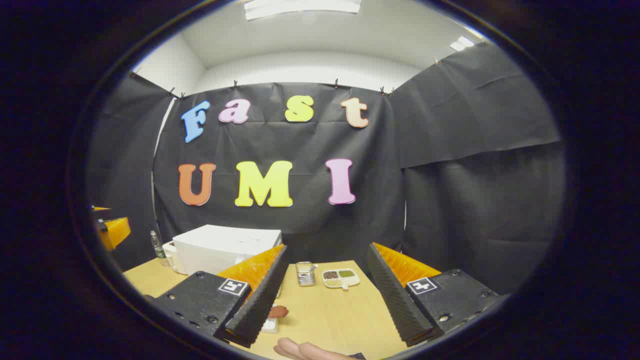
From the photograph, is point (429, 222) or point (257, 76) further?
point (257, 76)

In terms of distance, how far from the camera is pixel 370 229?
0.96 metres

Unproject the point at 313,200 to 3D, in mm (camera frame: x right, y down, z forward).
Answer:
(-44, 112, 947)

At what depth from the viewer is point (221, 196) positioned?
0.84 metres

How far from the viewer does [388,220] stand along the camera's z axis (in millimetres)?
971

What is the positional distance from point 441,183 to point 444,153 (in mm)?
185

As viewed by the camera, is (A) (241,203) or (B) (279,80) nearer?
(A) (241,203)

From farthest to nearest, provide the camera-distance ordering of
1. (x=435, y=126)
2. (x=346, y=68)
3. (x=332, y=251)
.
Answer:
(x=346, y=68) > (x=332, y=251) > (x=435, y=126)

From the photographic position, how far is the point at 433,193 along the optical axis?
2.435ft

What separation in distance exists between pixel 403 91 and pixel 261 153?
1.16m

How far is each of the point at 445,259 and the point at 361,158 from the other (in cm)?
87.5

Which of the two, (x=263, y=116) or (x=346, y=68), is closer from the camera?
(x=263, y=116)

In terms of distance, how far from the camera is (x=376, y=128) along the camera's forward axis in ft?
3.34

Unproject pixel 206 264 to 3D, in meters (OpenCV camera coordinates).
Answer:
(-0.419, 0.335, 0.399)

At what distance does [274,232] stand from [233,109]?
0.98 meters

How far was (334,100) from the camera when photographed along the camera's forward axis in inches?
41.44

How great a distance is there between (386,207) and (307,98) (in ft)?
3.38

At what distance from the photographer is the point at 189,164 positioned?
78.8cm

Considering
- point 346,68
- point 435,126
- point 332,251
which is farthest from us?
point 346,68

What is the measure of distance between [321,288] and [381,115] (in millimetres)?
1288

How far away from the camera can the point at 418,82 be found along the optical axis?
0.74 m

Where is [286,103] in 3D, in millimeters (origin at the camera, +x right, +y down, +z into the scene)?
(-246, -649, 996)

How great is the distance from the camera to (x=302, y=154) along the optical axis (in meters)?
0.98
